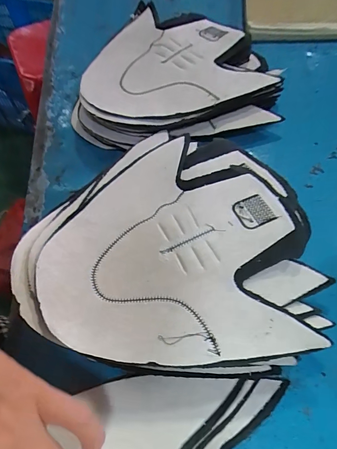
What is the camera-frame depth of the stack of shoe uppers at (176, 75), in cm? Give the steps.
Edge pixels: (72, 112), (282, 77)
Real span parallel to the image plane ≈ 24.9 cm
Span in the image = √((282 − 72)² + (112 − 77)²) = 213 px
Focal length ≈ 320 px
Depth = focal length × real span ÷ span in the image = 320 × 24.9 ÷ 213 = 37.4 cm
